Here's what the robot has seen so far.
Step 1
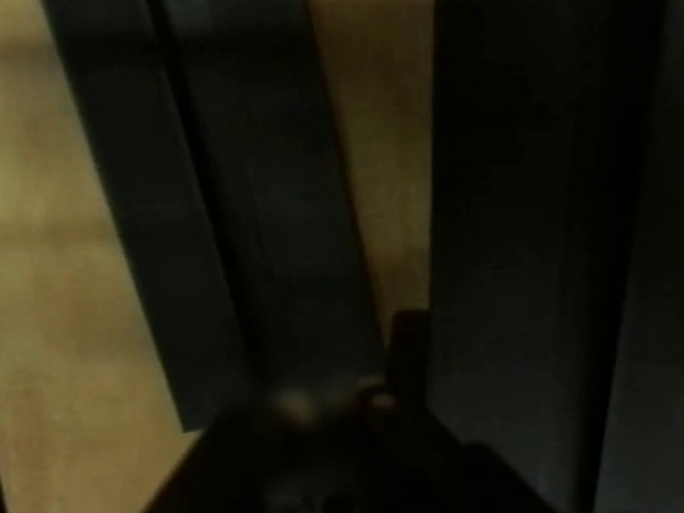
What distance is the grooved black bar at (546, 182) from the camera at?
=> Maybe 12.9 cm.
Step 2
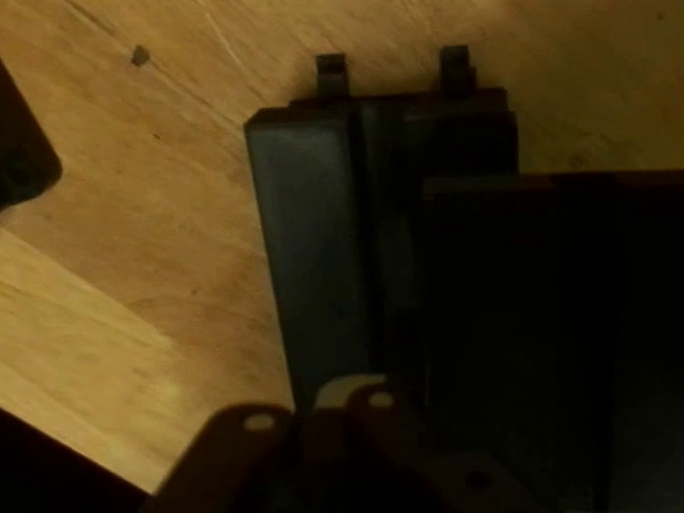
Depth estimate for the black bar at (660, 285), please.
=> Roughly 14.4 cm.
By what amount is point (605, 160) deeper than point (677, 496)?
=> Point (605, 160) is farther by 5.8 cm.
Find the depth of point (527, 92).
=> Around 21.1 cm.
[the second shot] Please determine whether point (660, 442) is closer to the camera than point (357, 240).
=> yep
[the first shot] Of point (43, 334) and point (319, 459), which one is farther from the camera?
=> Point (43, 334) is the farther one.
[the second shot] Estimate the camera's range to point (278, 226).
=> Looks like 20.8 cm.
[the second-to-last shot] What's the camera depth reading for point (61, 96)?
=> That's 21.7 cm.
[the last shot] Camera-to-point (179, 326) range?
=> That's 26.9 cm.
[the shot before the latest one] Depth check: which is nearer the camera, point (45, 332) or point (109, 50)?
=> Point (109, 50), it seems.
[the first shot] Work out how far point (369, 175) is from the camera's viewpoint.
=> Its depth is about 22.1 cm.
